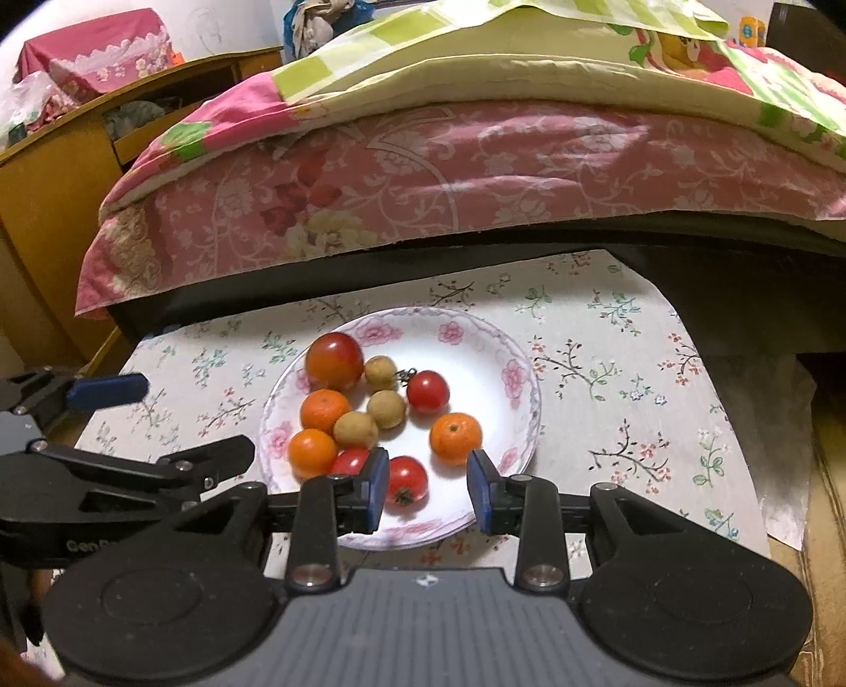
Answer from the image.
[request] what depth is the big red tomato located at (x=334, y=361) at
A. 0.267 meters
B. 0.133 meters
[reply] A
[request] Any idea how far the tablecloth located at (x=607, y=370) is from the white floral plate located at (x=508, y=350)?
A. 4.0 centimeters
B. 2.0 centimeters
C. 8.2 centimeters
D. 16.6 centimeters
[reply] C
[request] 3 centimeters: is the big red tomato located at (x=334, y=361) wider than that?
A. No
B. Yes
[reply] B
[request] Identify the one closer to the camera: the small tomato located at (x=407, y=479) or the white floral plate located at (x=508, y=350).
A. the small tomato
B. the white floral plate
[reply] A
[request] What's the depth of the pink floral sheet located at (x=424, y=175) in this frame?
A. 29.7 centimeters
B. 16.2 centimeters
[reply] A
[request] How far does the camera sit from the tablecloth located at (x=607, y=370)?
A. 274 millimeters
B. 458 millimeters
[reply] A
